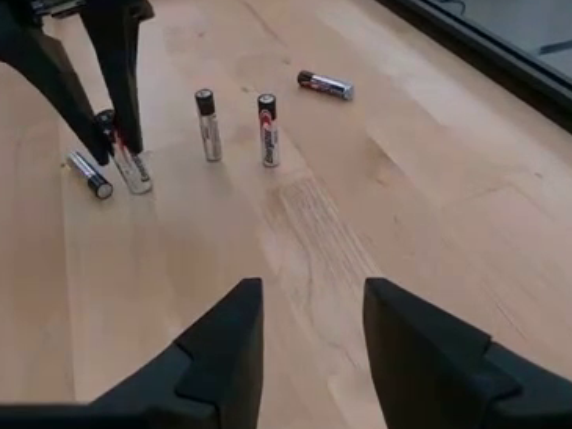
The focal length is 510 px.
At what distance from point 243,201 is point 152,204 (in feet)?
0.17

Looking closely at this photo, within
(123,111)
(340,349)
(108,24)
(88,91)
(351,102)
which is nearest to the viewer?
(340,349)

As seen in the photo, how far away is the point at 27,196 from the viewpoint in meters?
0.29

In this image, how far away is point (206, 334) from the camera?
7.7 cm

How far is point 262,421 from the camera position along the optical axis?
0.605ft

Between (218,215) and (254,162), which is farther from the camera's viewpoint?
(254,162)

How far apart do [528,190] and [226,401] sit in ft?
0.84

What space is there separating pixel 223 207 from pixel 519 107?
0.21 meters

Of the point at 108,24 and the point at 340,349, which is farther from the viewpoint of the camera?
the point at 108,24

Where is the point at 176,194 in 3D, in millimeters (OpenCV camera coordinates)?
(-62, -11, 282)

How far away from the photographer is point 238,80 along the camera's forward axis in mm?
379

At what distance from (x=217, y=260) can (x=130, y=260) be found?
0.04m

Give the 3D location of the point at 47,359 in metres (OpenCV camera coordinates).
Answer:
(-0.099, 0.060, 0.206)

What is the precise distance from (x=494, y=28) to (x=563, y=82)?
2.30 m

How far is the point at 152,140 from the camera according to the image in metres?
0.32

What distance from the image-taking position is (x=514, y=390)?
0.06m

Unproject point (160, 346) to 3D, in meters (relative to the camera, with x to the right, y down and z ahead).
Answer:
(-0.052, 0.055, 0.209)

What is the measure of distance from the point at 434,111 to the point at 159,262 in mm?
206

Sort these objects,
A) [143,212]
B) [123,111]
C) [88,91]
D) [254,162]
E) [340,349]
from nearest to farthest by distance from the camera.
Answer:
[340,349]
[123,111]
[143,212]
[254,162]
[88,91]

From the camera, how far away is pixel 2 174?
302mm

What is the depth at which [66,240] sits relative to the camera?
0.26 metres

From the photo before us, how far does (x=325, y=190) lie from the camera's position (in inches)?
11.04

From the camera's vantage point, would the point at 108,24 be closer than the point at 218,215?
Yes
